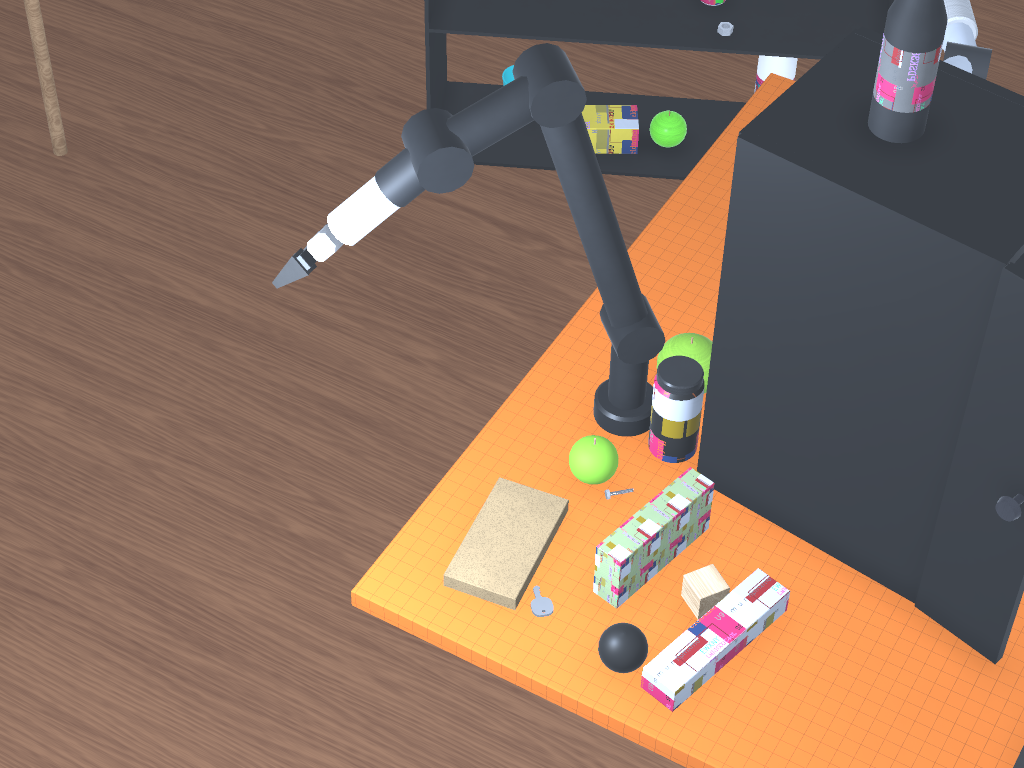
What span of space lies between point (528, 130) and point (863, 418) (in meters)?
1.956

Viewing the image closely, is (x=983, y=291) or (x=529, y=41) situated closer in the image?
(x=983, y=291)

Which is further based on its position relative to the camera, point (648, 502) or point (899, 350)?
point (648, 502)

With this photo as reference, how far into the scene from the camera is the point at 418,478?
3.369 meters

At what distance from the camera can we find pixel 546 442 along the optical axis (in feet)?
8.136

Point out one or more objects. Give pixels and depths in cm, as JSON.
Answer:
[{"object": "key", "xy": [541, 604], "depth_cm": 229.6}, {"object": "box", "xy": [714, 639], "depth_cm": 222.3}]

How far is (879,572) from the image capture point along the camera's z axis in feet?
7.604

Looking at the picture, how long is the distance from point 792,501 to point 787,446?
0.285 ft

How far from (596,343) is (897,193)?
687 mm

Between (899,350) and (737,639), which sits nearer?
(899,350)

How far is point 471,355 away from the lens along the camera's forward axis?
11.739 feet

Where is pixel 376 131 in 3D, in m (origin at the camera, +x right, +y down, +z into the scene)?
(-0.277, -0.517, 4.025)

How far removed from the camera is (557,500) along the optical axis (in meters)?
2.385

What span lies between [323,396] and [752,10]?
112.6 centimetres

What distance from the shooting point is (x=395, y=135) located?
401.6cm

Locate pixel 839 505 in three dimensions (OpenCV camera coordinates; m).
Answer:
(0.382, 0.142, 2.293)

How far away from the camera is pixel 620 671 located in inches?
87.06

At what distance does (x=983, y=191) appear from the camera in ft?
6.550
